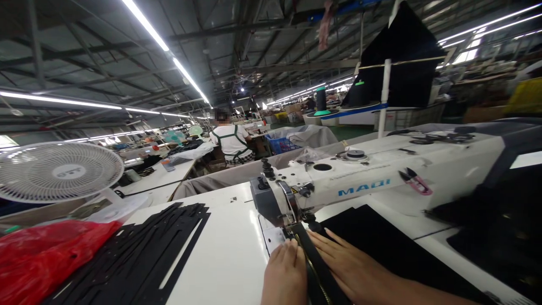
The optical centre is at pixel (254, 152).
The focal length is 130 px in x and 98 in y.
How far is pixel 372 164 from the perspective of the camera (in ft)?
0.744

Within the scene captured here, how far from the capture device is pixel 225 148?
152.9 centimetres

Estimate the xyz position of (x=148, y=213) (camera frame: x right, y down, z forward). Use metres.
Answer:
(-0.441, 0.336, 0.549)

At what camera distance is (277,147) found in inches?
60.82

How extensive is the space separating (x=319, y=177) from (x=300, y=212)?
89 millimetres

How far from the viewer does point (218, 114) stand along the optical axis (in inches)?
58.15

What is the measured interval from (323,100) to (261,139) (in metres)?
1.841

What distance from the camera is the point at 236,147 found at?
151.3cm

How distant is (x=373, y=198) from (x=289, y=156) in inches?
26.68

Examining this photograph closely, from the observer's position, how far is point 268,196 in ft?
0.707

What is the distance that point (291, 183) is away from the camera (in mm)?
219

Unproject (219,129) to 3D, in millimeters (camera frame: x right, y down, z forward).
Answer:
(-404, -348, 1513)

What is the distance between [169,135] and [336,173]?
283.0 centimetres

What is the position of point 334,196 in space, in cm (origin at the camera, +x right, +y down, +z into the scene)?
(13.8, 10.1, 22.8)

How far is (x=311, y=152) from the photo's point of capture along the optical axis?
1003 mm

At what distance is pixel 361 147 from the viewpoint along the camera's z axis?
30.9cm

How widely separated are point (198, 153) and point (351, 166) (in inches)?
59.77

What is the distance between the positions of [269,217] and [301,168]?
129 mm
